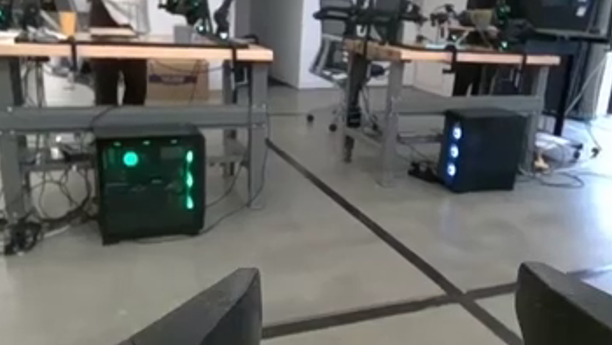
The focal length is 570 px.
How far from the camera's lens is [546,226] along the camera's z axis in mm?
2970

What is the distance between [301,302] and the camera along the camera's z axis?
2.15 m

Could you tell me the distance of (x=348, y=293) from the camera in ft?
7.32

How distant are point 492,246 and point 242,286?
279.8 centimetres

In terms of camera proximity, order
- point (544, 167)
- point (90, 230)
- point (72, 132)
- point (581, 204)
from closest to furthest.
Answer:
point (72, 132) → point (90, 230) → point (581, 204) → point (544, 167)

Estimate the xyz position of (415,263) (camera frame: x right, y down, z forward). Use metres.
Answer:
(0.489, 0.406, 2.493)

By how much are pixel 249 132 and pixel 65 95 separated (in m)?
0.94

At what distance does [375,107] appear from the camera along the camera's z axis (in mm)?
3702

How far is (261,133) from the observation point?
285.6 cm

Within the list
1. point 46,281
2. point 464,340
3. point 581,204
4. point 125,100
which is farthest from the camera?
point 581,204

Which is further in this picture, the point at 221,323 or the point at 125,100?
the point at 125,100

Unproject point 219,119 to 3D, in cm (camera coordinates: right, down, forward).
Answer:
(-40.6, -24.6, 272.2)

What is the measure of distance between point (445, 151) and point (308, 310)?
1.67 meters

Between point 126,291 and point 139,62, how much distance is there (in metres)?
1.25

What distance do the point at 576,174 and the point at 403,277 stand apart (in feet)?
7.28

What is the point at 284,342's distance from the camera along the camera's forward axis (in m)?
1.89

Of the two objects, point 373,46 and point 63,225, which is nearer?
point 63,225

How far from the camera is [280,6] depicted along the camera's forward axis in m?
6.10

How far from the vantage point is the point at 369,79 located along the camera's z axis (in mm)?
3720

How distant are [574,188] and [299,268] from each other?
7.132 ft

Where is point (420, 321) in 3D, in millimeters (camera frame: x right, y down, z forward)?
(423, 548, 2050)

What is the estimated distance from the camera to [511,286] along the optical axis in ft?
7.64

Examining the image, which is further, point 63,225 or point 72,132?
point 63,225
